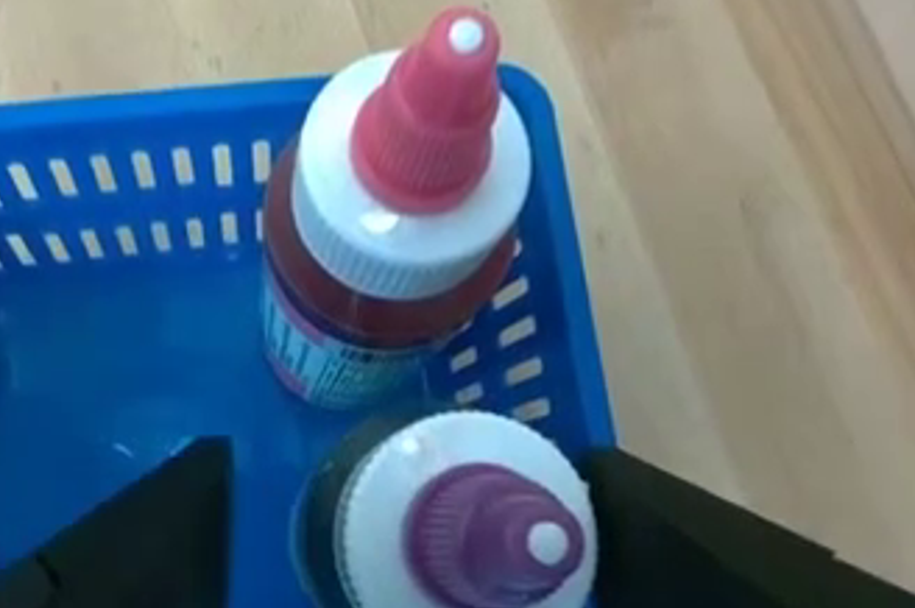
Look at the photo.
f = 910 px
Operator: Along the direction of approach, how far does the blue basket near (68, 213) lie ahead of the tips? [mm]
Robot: 68 millimetres
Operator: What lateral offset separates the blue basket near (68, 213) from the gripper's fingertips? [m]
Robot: Left: 0.058 metres
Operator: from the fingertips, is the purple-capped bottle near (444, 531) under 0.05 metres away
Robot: Yes
